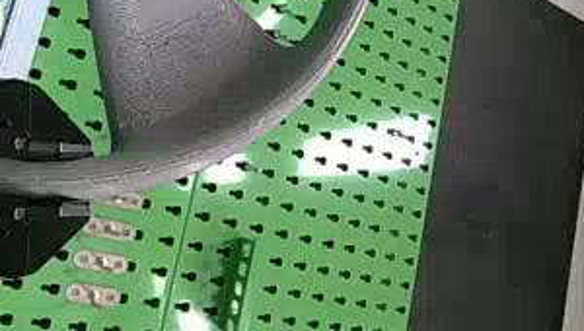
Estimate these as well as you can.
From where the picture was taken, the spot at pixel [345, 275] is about 83 centimetres away.
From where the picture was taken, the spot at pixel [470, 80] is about 108 centimetres away.
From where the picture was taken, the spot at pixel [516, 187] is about 114 centimetres away.
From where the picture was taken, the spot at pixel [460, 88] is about 106 centimetres away.
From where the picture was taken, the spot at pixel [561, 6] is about 135 centimetres away.
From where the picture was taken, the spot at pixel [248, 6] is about 75 centimetres away.
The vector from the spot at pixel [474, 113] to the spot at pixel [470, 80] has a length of 8 centimetres.
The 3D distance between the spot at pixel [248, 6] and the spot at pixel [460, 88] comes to 58 centimetres.
